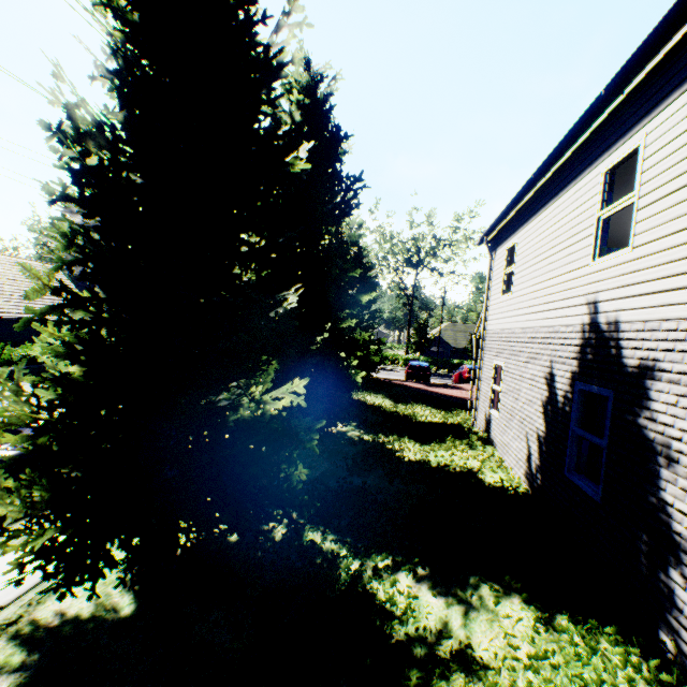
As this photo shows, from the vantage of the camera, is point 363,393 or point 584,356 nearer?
point 584,356

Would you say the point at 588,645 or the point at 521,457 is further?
the point at 521,457

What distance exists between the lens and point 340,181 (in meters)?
11.3

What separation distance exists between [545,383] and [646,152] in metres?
4.08

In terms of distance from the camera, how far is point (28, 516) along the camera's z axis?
714 cm

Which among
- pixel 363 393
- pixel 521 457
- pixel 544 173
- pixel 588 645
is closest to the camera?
pixel 588 645

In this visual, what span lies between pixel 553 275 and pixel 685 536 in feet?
16.4

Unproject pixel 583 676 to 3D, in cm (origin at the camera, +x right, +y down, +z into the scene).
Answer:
(225, 313, 323)

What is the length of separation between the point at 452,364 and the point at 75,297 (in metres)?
47.8

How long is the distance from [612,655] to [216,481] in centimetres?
503

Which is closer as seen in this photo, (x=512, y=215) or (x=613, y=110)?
(x=613, y=110)

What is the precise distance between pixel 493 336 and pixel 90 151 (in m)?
10.7

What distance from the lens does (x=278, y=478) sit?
6617 millimetres

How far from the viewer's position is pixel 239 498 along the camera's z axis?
5.01m

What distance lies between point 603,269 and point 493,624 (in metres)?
5.12

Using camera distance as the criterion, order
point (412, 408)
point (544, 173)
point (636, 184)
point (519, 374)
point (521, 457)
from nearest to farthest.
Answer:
1. point (636, 184)
2. point (544, 173)
3. point (521, 457)
4. point (519, 374)
5. point (412, 408)

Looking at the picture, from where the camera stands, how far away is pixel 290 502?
234 inches

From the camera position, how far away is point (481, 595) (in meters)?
4.47

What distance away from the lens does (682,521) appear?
137 inches

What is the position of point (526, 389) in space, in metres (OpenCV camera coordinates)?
(4.19, 1.05, 7.87)

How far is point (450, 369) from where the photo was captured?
48.4 metres

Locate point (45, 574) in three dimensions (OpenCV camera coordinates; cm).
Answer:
(-340, 264, 392)

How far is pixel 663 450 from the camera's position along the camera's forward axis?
3.80 metres
